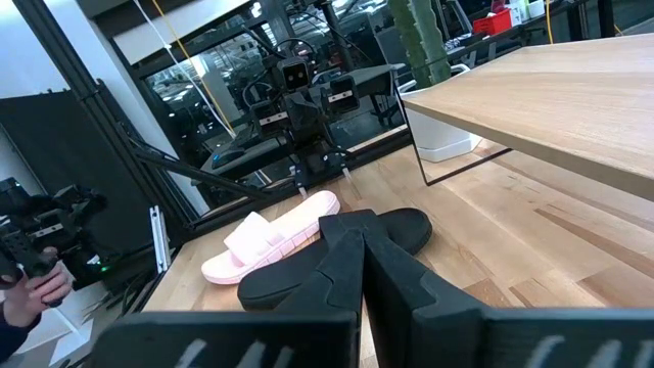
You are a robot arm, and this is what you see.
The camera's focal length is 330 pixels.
Query: please estimate depth for the pink slide located at (262, 240)
(in centimeters)
Result: 50.7 cm
Query: Find the gripper displacement, left-right and up-down in the camera view, that aligns it with the black slide located at (271, 282). (in centimeters)
Result: left: 8.9 cm, down: 20.5 cm
Query: Does the pink slide located at (262, 240) lie on the left-hand or right-hand side of the gripper?
Result: left
Query: Along the approach direction, how far is the black slide located at (271, 282) past the fingertips? (in centimeters)
Result: 25.0 cm
